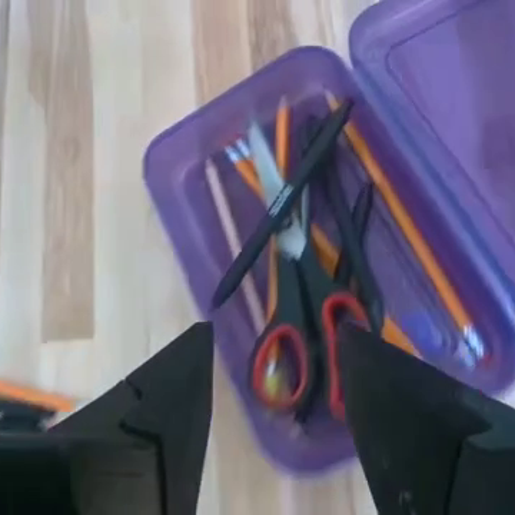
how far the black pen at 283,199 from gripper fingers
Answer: Looks like 17.0 centimeters.
